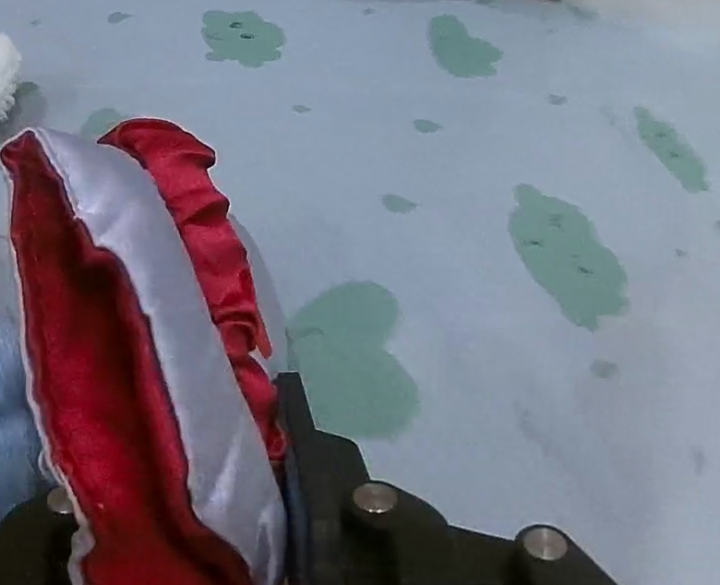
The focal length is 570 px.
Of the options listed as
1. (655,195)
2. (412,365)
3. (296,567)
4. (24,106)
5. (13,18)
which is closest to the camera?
(296,567)

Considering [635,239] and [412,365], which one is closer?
[412,365]

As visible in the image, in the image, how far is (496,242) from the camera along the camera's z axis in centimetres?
20.1

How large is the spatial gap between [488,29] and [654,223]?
0.546 feet

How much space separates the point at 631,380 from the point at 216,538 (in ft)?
0.48

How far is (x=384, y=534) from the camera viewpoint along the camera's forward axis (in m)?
0.08

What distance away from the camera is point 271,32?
0.28 meters

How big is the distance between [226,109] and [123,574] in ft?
0.66

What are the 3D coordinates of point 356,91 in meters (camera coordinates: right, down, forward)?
(0.001, -0.092, 0.252)

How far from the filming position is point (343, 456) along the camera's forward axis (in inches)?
3.70

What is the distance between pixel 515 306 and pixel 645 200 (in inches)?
4.14

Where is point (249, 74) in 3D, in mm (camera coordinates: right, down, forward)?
(-49, -103, 250)

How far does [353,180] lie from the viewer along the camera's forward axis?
21.0 centimetres

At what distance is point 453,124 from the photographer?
0.808 feet

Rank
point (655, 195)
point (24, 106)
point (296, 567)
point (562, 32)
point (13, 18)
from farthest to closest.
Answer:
point (562, 32)
point (13, 18)
point (655, 195)
point (24, 106)
point (296, 567)

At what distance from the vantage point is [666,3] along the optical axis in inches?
14.92

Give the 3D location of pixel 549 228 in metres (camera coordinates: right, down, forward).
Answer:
(0.074, -0.023, 0.211)

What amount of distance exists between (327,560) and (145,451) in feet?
0.10

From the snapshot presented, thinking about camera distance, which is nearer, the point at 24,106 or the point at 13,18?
the point at 24,106

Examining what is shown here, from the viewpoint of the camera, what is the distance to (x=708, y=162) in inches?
10.64

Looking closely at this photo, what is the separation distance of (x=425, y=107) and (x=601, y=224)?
0.315ft

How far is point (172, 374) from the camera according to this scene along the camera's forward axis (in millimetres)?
81
